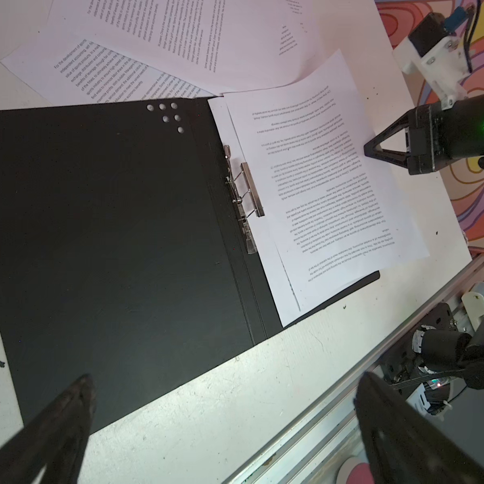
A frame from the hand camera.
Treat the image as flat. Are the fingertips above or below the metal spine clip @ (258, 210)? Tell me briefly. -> The fingertips appear below the metal spine clip @ (258, 210) in the image.
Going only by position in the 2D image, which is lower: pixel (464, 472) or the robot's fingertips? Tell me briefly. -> Pixel (464, 472) is lower in the 2D image.
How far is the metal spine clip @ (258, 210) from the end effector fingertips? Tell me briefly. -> 29.3cm, roughly.
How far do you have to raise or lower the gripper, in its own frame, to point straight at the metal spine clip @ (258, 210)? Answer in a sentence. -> You'd move 4.7cm down.
